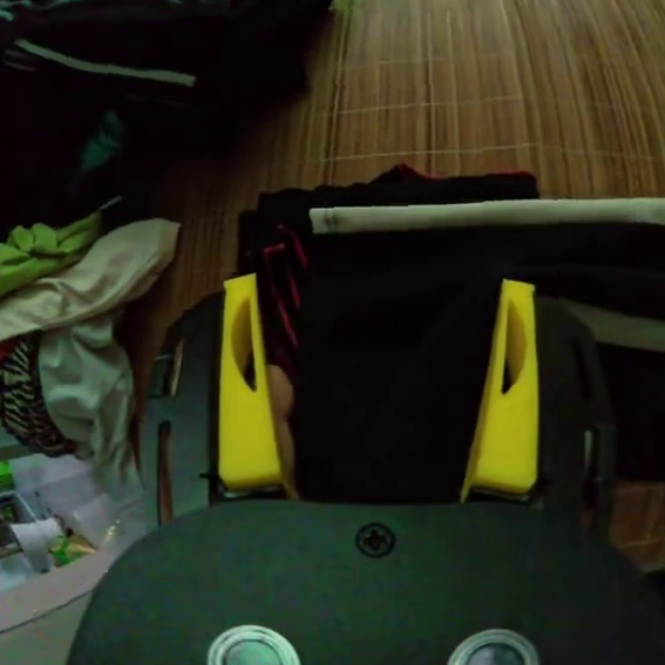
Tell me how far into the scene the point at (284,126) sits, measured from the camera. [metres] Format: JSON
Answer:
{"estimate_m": 0.407}
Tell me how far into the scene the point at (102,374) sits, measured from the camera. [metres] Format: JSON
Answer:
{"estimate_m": 0.483}
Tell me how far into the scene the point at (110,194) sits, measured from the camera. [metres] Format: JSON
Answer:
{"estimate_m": 0.472}
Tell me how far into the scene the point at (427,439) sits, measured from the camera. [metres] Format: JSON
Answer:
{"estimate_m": 0.314}
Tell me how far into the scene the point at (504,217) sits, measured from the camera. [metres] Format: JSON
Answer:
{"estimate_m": 0.275}
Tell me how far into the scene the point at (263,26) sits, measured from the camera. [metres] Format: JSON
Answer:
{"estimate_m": 0.311}
